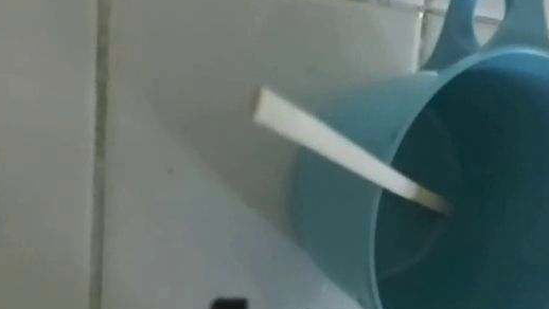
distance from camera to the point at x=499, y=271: 10.0 inches.
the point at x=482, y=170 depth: 10.3 inches.
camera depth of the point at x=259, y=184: 9.7 inches.
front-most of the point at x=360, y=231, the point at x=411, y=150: The point at x=360, y=231.
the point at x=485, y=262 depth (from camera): 10.2 inches.
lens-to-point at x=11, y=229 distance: 8.3 inches.
